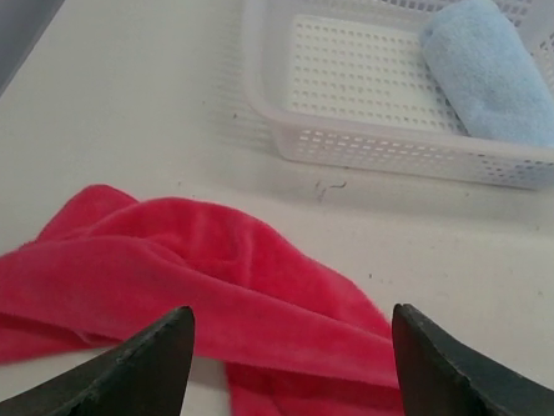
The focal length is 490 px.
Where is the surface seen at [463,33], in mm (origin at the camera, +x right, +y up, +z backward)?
(180, 169, -462)

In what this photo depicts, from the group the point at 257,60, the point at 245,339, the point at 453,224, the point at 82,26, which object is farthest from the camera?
the point at 82,26

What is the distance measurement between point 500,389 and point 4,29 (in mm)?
562

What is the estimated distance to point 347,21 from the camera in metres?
0.544

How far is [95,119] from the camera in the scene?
45.9cm

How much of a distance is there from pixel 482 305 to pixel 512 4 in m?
0.337

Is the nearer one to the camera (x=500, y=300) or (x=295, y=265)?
(x=295, y=265)

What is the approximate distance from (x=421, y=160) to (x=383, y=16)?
21.3cm

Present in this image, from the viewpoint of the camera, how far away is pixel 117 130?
1.492 ft

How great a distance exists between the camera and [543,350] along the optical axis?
390 mm

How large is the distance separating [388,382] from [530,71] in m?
0.306

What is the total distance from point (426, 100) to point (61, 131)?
353 mm

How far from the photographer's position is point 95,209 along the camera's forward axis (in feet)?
1.294

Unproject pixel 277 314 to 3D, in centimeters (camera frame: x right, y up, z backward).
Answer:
(0.1, -7.5, -34.2)

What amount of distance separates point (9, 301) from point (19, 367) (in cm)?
4.8

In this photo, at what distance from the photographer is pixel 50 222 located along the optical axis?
39.1 cm

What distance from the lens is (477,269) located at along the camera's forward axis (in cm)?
42.1

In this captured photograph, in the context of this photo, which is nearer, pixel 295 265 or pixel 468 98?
pixel 295 265

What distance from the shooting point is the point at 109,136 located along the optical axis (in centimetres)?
45.1

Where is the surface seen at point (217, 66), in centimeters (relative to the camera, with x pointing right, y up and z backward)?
(-5.8, 14.1, -50.2)

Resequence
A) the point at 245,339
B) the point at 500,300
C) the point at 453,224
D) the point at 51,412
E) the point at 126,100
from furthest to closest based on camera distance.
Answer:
1. the point at 126,100
2. the point at 453,224
3. the point at 500,300
4. the point at 245,339
5. the point at 51,412

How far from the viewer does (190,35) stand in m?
0.519

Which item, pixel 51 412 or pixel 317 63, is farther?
pixel 317 63
